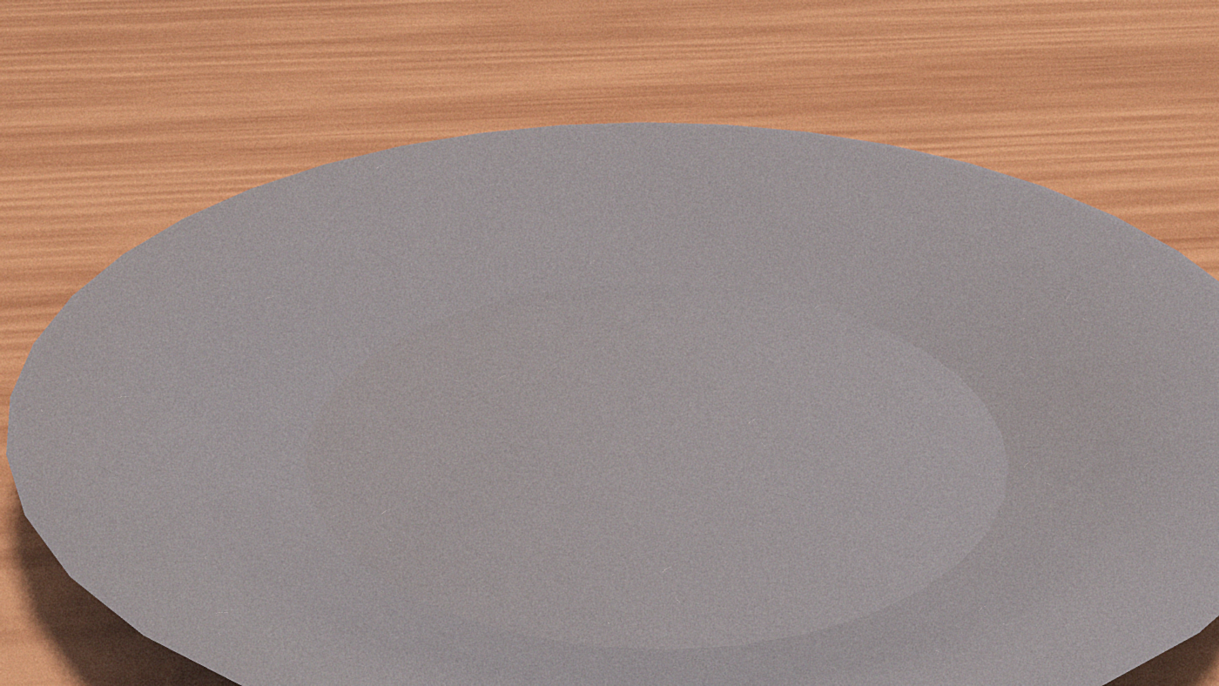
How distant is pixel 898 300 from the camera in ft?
1.191

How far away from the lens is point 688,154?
1.318 ft

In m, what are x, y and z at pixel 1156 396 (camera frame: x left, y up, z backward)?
(-0.098, -0.010, -0.312)

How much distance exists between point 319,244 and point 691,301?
3.13 inches

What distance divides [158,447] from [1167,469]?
170 millimetres

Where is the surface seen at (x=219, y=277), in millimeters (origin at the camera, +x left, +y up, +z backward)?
(78, 13, -350)

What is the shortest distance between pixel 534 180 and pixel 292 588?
0.150 meters

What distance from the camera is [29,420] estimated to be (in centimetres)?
28.8

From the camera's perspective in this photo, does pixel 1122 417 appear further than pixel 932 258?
No

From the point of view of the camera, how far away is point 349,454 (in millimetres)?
315

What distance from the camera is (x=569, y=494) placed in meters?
0.303

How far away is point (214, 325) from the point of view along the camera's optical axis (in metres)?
0.338

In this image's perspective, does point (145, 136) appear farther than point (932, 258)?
Yes

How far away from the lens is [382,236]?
0.376 metres

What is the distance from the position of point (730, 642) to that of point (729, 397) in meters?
0.076

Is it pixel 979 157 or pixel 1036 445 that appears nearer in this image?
pixel 1036 445

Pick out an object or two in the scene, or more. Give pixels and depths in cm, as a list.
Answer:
- plate (638, 421): 32.5 cm

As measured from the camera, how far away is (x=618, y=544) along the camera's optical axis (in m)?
0.289
